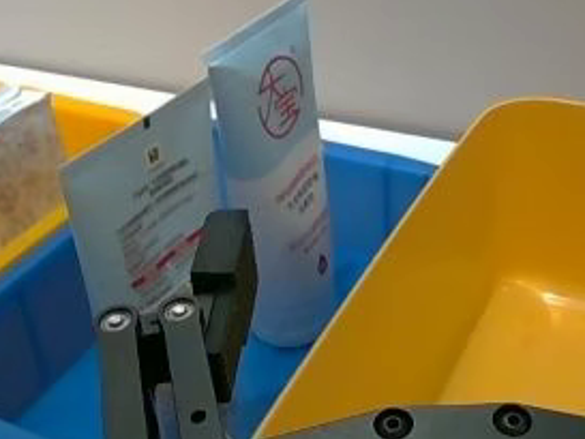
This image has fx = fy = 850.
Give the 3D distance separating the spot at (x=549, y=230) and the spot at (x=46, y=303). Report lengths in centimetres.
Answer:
26.3 cm.
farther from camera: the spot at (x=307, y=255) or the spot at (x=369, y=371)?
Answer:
The spot at (x=307, y=255).
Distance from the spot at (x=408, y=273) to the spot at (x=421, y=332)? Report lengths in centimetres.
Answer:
4.1 cm.
